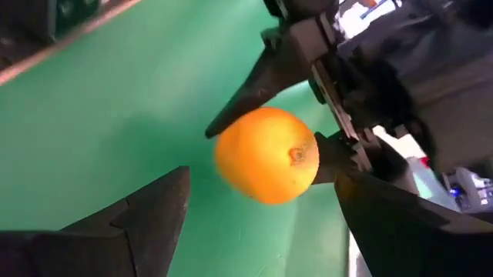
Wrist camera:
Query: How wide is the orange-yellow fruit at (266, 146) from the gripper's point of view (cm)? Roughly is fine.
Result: Just about 5 cm.
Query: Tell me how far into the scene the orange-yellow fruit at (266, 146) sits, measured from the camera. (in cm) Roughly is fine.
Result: About 12 cm.
